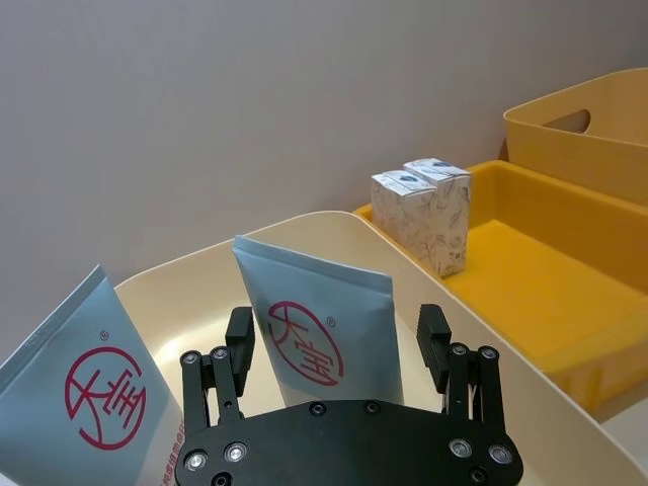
sensor-to-spot at (241, 147) distance ... 13.8 in
excess range of the spot at (606, 178) relative to the spot at (373, 287) ... 7.4 in
the spot at (433, 181) depth (from camera) ... 13.3 in
the spot at (467, 340) camera range ... 9.5 in
nearer to lens (the spot at (301, 189) / the spot at (137, 66)) ... The spot at (137, 66)
dist the spot at (467, 340) to the spot at (137, 66) ... 12.0 in
